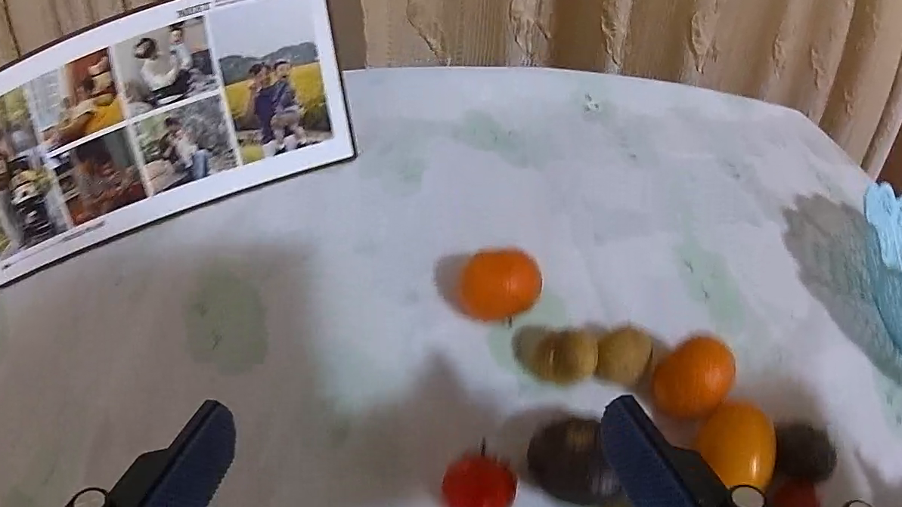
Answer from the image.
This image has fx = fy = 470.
which way does the photo calendar at (150,113) need to move to get to the tomato at (478,491)? left or right?
right

The photo calendar at (150,113) doesn't move. Which way, right or left, does the orange at (500,282) need to travel in the image to reach it?
left

Is the orange at (500,282) too wide to go between the gripper's fingers at their full opening of 6cm? Write 1 for yes and 0 for no.
0

If the photo calendar at (150,113) were pushed to the tomato at (478,491), would it move closer to the viewer or farther from the viewer?
closer

Say whether the tomato at (478,491) appears up or down from the photo calendar at (150,113) in the image.
down

With respect to the image's vertical axis, is the orange at (500,282) displaced down or up from the photo calendar at (150,113)?
down

